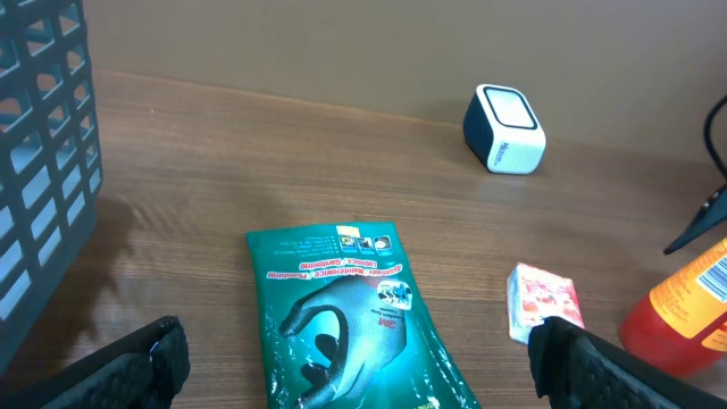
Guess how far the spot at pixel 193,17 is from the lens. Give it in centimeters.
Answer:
Approximately 51.1cm.
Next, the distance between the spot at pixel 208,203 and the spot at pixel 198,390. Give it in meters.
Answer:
They're about 0.184m apart.
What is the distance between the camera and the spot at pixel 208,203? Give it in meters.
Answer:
Maybe 0.359m.
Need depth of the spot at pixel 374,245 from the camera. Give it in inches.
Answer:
Maybe 13.2in.
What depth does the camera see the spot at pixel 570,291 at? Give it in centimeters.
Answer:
Close to 32.6cm.
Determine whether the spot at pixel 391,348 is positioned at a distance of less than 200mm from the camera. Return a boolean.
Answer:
false
